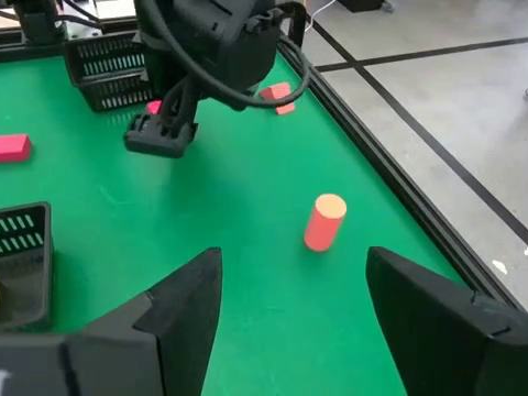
Suppose the picture is reflected across a vertical line. Would the pink-red bar block at (8, 147) then sit to the left or right of the cylinder at (330, 205)?
right
Swiping the cylinder at (330, 205) away from the gripper: left or right, from the camera's view?
right
